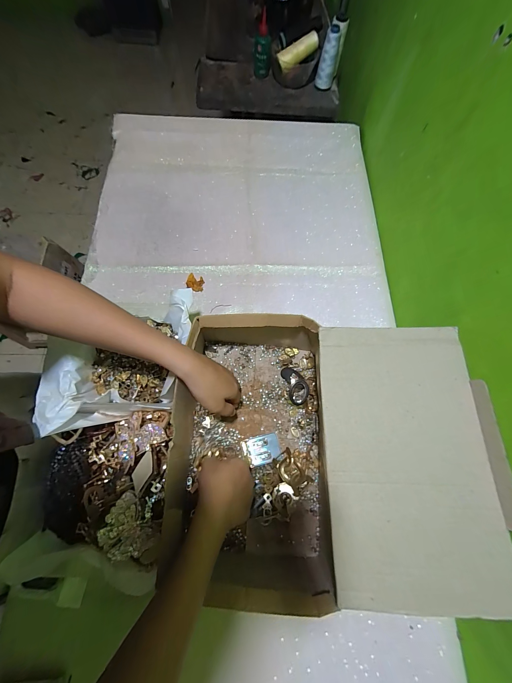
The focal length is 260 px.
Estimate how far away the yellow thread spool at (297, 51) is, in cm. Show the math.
Endpoints: (278, 63), (318, 38)
Real size ≈ 12.5 cm
Apparent size = √((318 - 278)² + (63 - 38)²) = 47 px
Distance = focal length × real size / apparent size = 260 × 12.5 / 47 = 69.1 cm
